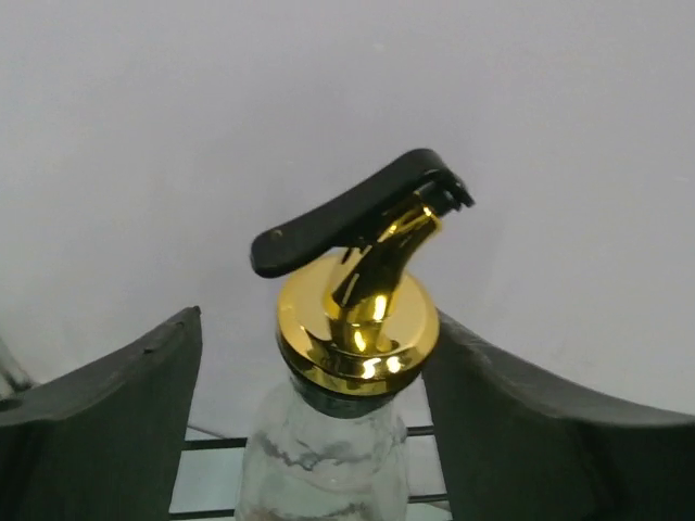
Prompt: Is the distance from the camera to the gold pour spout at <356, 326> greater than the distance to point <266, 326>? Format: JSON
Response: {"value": false}

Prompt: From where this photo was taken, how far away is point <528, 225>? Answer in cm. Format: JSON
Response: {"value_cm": 22.8}

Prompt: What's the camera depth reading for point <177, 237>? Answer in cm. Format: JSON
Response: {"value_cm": 28.7}

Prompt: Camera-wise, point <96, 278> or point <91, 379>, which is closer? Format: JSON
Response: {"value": "point <91, 379>"}

